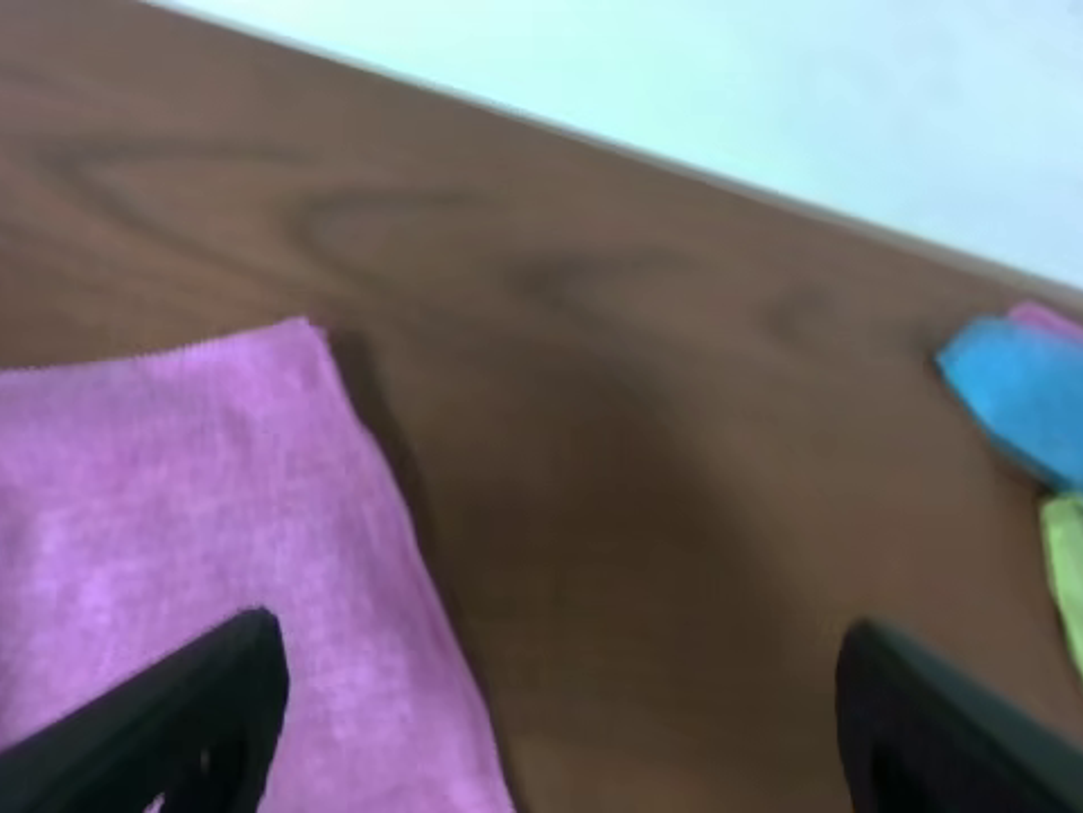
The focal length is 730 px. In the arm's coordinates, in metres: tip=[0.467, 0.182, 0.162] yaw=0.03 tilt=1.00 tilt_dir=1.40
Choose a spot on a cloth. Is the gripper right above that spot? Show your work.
Cloth: at (93, 504)
Spot straight below the gripper: (396, 771)
Gap right in the picture ≈ -0.110 m
Gap up in the picture ≈ 0.074 m
Picture right, in the arm's axes = (cos(yaw), sin(yaw)) = (cos(0.03), sin(0.03)) = (1.000, 0.030)
Picture up, in the arm's axes = (-sin(yaw), cos(yaw)) = (-0.030, 1.000)
Move = gap right · picture right + gap up · picture up = -0.110 · (1.000, 0.030) + 0.074 · (-0.030, 1.000) = (-0.112, 0.071) m
New position = tip + move = (0.467, 0.182) + (-0.112, 0.071) = (0.355, 0.253) m
Length of the move = √((-0.112)² + 0.071²) = 0.133 m
Lined up (within 0.02 m)? 0.133 ≥ 0.02, so no
